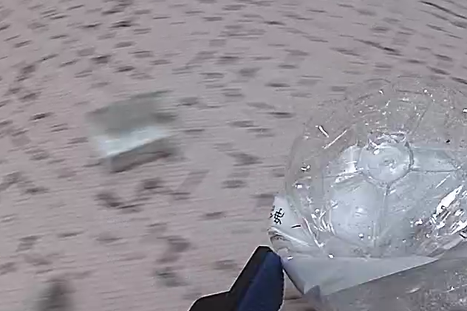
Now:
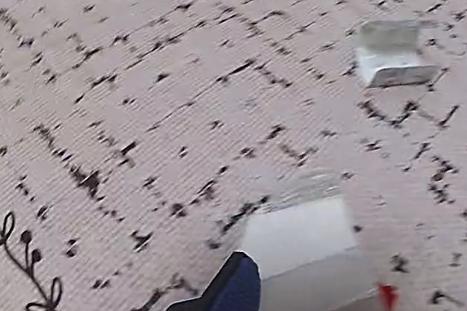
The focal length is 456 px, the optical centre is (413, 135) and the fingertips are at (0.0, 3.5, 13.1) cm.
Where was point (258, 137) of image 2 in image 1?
[17, 251]
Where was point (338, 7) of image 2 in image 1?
[99, 90]
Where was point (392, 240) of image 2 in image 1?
out of view
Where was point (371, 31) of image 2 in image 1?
[104, 115]
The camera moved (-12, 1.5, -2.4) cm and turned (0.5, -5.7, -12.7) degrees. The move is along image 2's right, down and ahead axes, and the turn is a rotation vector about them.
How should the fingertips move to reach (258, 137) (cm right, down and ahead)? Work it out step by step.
Match in image 1: (17, 251)
Lens distortion: too large to triangulate
Depth: about 20.0 cm
Right of the camera: about -7.1 cm
Down from the camera: about 0.1 cm
Offset = (right, down, depth) - fingertips = (-7.1, 0.1, 20.0) - (0.0, 3.5, 13.1) = (-7.1, -3.4, 6.9) cm
Between the fingers? no
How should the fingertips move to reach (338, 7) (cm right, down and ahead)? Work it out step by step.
Match in image 1: (99, 90)
Lens distortion: too large to triangulate
Depth: about 28.6 cm
Right of the camera: about -4.9 cm
Down from the camera: about -8.4 cm
Offset = (right, down, depth) - fingertips = (-4.9, -8.4, 28.6) - (0.0, 3.5, 13.1) = (-4.9, -11.9, 15.5) cm
Between the fingers? no
